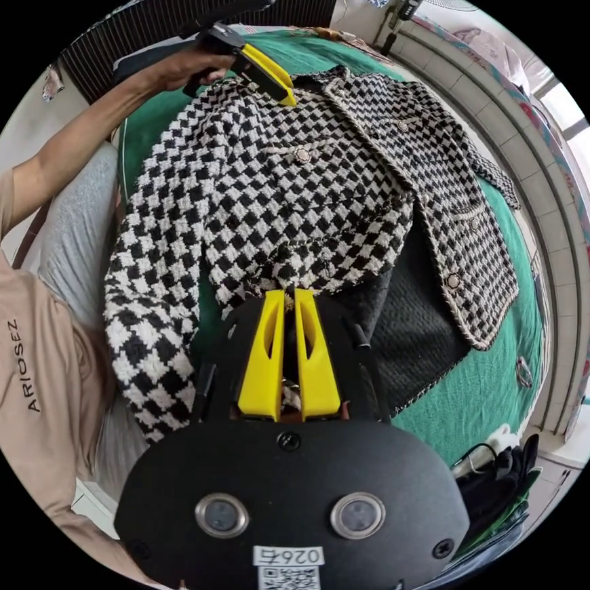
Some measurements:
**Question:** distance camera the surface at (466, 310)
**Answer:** 8.5in

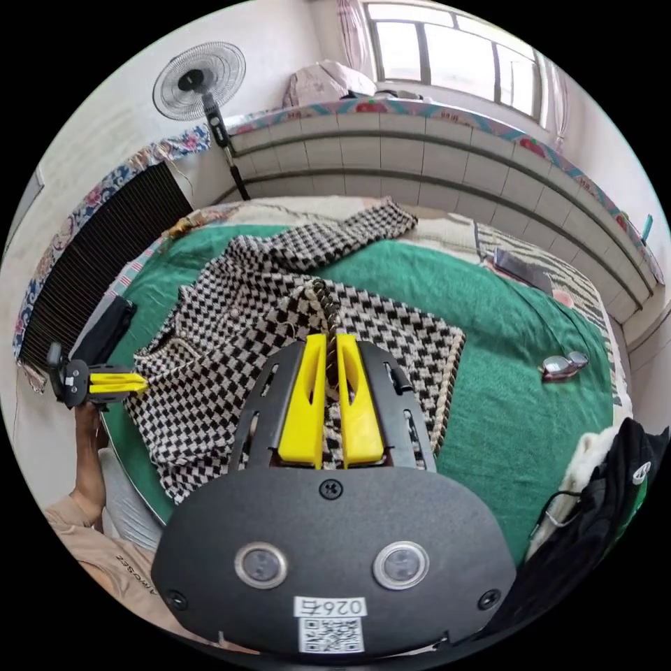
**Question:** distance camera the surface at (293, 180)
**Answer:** 41.1in

